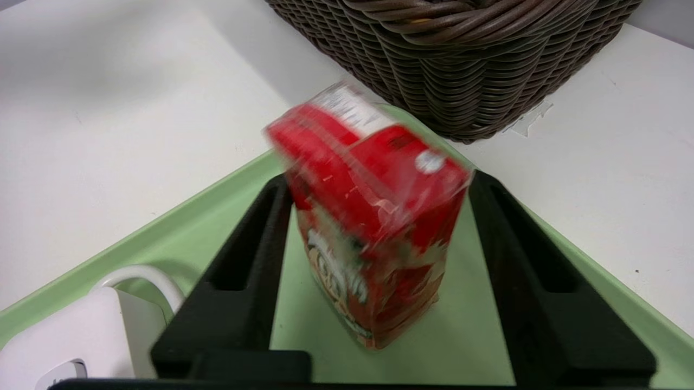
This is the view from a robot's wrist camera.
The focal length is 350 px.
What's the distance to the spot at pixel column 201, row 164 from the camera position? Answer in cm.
21.8 cm from the camera.
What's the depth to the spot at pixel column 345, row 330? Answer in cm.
It's 14.9 cm away.
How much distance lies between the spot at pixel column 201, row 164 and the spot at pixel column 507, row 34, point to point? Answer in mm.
About 184 mm.
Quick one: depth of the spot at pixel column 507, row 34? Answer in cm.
The spot at pixel column 507, row 34 sits about 9.5 cm away.
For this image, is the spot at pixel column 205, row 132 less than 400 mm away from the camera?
yes
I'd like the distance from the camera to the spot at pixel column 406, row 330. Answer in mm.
The camera is 142 mm from the spot at pixel column 406, row 330.
